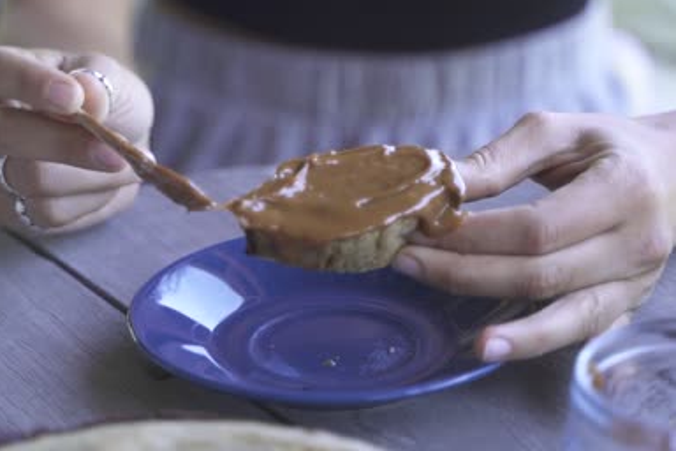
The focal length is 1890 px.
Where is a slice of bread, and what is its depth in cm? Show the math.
Position in the image: (351, 207)
Edge pixels: (242, 226), (463, 185)
Apparent span = √((463 − 242)² + (226 − 185)²) = 225 px
True span ≈ 8.5 cm
Depth = focal length × true span ÷ apparent span = 1890 × 8.5 ÷ 225 = 71.4 cm
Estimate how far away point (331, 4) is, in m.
1.076
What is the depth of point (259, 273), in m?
0.786
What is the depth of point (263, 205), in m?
0.717
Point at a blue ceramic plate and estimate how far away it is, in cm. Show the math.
Position in the image: (307, 332)
Edge pixels: (131, 314), (518, 314)
Apparent span = 518 − 131 = 387 px
True span ≈ 15.3 cm
Depth = focal length × true span ÷ apparent span = 1890 × 15.3 ÷ 387 = 74.7 cm
